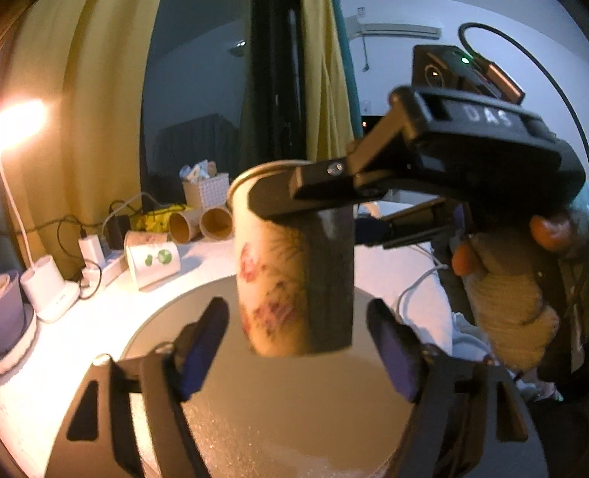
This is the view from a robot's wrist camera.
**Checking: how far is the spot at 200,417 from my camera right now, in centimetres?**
Estimated at 13.9 cm.

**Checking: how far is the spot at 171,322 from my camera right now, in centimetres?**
Estimated at 24.6 cm.

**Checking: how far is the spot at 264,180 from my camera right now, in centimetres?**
Estimated at 9.5 cm.

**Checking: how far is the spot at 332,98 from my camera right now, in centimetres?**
Estimated at 110.2 cm.

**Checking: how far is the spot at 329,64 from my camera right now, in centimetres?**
Estimated at 104.1 cm.

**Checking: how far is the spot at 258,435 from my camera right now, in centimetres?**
Estimated at 12.8 cm.

